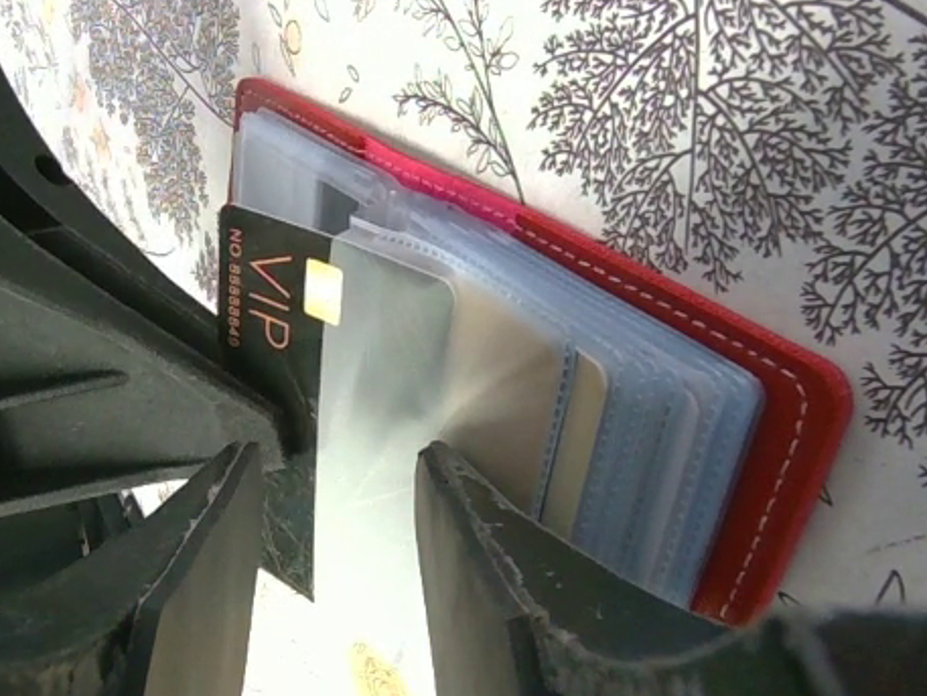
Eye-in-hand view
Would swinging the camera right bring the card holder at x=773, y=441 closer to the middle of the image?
yes
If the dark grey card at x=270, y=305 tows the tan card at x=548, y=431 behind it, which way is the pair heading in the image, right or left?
left
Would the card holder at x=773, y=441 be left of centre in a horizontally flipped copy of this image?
yes
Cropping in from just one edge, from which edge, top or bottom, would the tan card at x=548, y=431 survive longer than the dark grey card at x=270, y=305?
top
